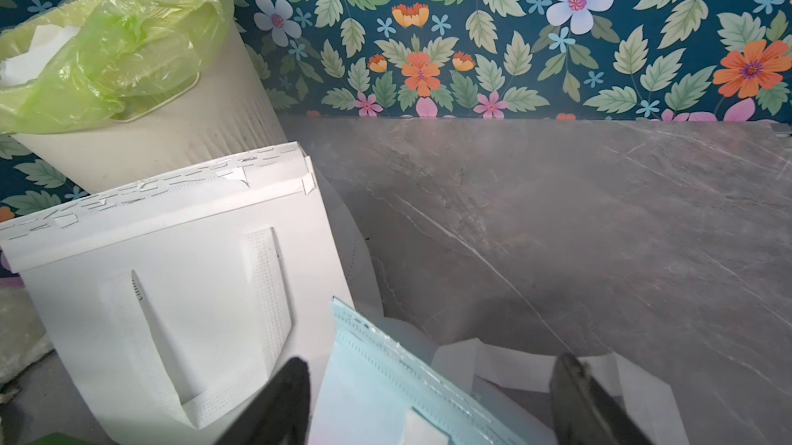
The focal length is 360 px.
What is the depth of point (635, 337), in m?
0.38
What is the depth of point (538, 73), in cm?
58.0
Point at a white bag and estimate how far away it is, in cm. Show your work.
Location: (183, 272)
Endpoints: (56, 348), (339, 263)
Span in the image = √((339 - 56)² + (348 - 263)²) = 295 px
Real span ≈ 22.4 cm
Depth = focal length · real span / span in the image = 360 · 22.4 / 295 = 27.3 cm
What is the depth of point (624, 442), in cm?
6.6
